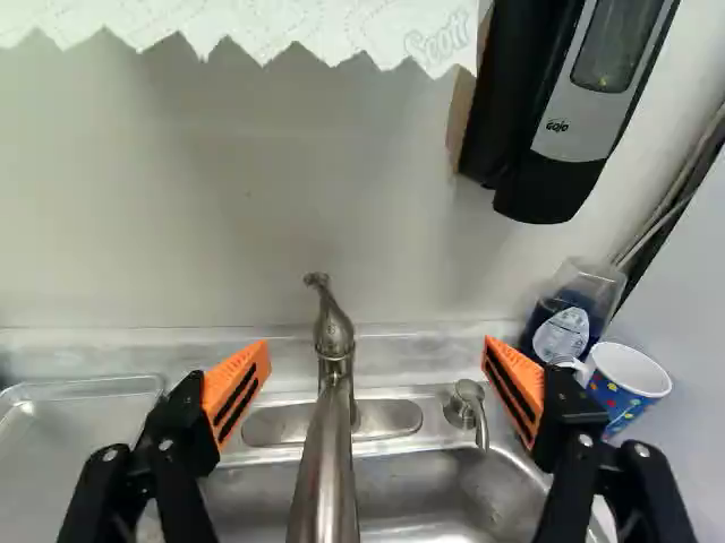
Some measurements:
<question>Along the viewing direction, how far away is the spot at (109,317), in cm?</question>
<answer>37.6 cm</answer>
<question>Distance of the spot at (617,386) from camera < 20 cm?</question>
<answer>no</answer>
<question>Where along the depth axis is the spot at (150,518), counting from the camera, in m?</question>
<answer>0.309 m</answer>
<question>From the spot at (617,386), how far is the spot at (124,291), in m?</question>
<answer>0.640 m</answer>
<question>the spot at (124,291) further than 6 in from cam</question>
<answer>yes</answer>
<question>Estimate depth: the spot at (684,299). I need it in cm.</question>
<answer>32.0 cm</answer>
